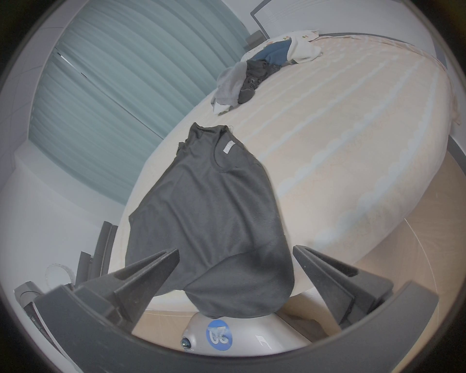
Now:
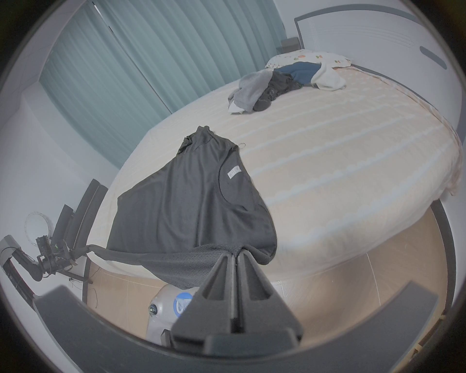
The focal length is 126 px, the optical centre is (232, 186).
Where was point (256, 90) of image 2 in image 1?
[236, 82]
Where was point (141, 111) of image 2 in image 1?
[134, 145]
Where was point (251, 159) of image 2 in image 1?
[252, 146]
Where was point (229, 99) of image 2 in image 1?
[212, 103]
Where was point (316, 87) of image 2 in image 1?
[294, 62]
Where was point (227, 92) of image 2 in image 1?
[209, 99]
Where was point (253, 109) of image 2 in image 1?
[238, 102]
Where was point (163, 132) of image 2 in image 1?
[158, 157]
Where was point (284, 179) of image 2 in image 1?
[299, 151]
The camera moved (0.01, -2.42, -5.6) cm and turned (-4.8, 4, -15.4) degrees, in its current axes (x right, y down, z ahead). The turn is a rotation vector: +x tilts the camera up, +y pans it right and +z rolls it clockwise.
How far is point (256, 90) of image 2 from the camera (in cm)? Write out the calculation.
Same point in image 1: (236, 82)
Lens distortion: too large to triangulate
Depth by eye ≈ 38.8 cm
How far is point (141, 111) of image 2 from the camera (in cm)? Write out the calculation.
Same point in image 1: (134, 145)
Lens distortion: too large to triangulate
Depth by eye ≈ 133.8 cm
